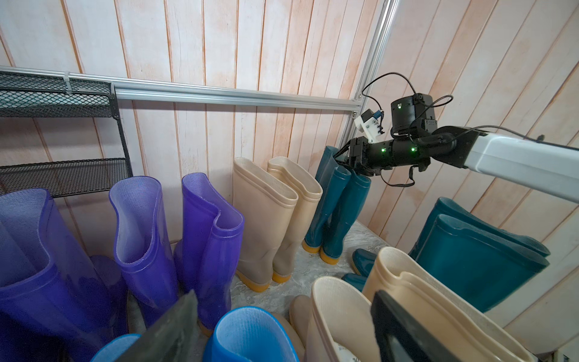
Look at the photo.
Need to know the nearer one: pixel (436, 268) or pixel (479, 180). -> Pixel (436, 268)
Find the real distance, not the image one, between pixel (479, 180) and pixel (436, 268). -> 0.332 m
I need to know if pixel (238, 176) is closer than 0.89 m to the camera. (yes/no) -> Yes
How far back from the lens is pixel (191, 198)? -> 0.307 m
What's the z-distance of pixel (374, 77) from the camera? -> 0.706 m
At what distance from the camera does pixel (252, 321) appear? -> 0.172 m
